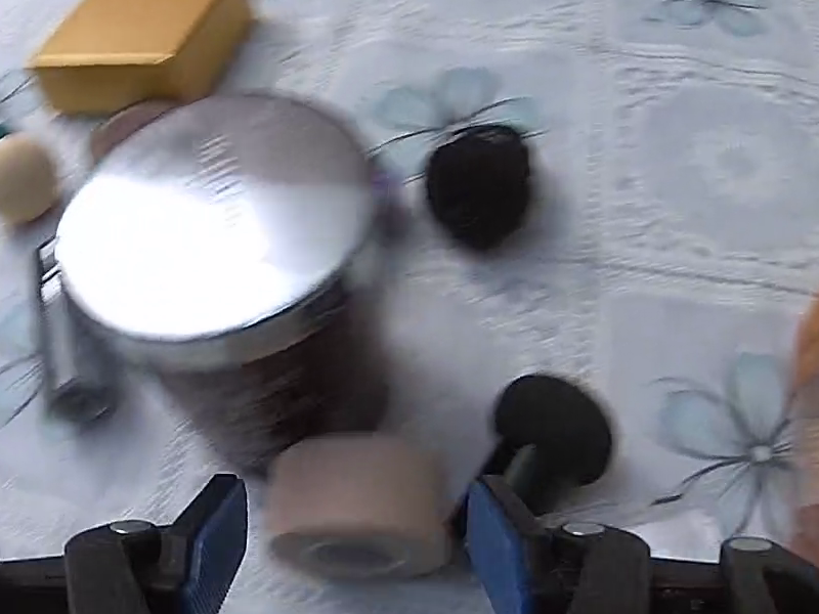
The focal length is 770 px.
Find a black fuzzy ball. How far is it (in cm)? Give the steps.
Location: (478, 176)
Edges: (478, 126), (478, 250)
Apparent size = 250 - 126 = 124 px
True size ≈ 4.4 cm
Distance = focal length × true size / apparent size = 770 × 4.4 / 124 = 27.3 cm
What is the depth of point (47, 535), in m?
0.233
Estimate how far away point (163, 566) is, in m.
0.100
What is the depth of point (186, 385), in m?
0.184
